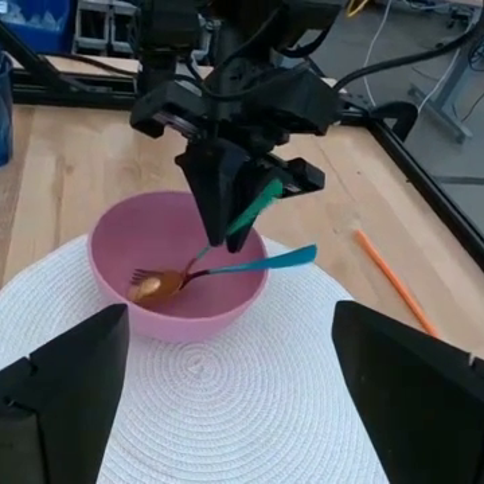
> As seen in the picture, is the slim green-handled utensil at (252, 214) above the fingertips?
Yes.
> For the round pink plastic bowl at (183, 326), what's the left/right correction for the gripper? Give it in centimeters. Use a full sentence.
The side offset from the fingertips to the round pink plastic bowl at (183, 326) works out to 1.4 centimeters left.
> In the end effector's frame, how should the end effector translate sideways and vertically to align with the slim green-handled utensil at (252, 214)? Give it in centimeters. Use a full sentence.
The sideways and vertical offset from the gripper's axis to the slim green-handled utensil at (252, 214) is 3.9 centimeters right and 4.2 centimeters down.
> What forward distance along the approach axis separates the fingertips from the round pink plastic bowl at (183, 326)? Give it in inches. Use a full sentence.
Moving straight along its axis, the tool tip reaches the level of the round pink plastic bowl at (183, 326) after 7.2 inches.
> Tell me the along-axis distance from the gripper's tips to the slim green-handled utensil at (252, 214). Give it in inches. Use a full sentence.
Ignoring sideways offset, the slim green-handled utensil at (252, 214) is ahead of the fingertips along the tool axis by 9.1 inches.
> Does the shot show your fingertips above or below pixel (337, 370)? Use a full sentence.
The fingertips appear above pixel (337, 370) in the shot.
